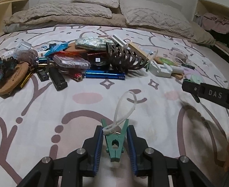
Now determine: point (145, 94) or the bed at (39, 106), which is farther from the camera? point (145, 94)
Now determine: point (194, 36) or point (180, 172), which is farther from the camera? point (194, 36)
Now determine: point (135, 180) or point (184, 51), which is farther from the camera? point (184, 51)
Now determine: point (91, 6) or point (189, 60), which is farther from the camera? point (91, 6)
